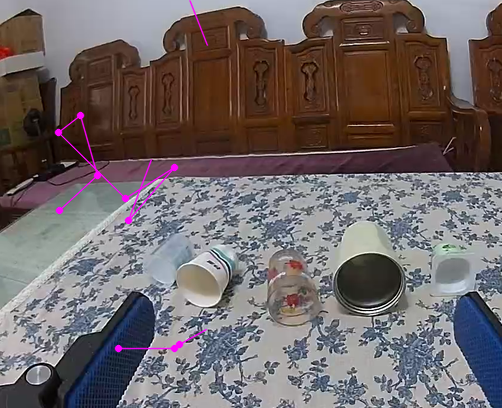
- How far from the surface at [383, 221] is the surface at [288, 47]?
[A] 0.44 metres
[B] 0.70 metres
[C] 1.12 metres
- C
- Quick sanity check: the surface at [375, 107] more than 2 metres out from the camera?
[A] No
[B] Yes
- A
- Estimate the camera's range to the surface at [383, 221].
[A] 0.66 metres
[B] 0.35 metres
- A
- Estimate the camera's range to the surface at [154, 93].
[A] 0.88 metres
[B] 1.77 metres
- B
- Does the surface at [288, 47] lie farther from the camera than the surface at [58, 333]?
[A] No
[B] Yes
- B
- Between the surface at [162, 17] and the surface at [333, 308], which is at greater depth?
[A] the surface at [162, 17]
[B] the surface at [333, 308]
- A
